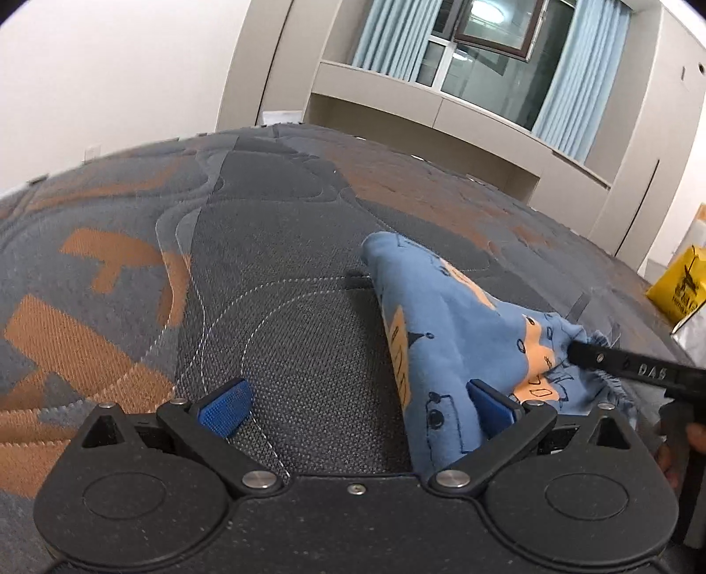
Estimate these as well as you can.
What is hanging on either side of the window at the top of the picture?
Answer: Light blue curtains
Say which is nearer to the lens: pixel (421, 307) or pixel (174, 119).
Answer: pixel (421, 307)
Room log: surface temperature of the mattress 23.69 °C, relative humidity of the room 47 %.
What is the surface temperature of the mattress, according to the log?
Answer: The log gives the mattress's surface temperature as 23.69 °C.
Give me the range from the camera to pixel (351, 193). Roughly is fine.
Answer: 48 centimetres
When you look at this picture and think about how far things are from the camera, which would you say is nearer, the mattress seen at (274, 247) or the point seen at (446, 336)?
Answer: the point seen at (446, 336)
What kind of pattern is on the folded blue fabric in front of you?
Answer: It has orange-yellow patches and dark line drawings that look like cartoon figures.
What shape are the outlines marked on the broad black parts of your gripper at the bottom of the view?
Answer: Oval
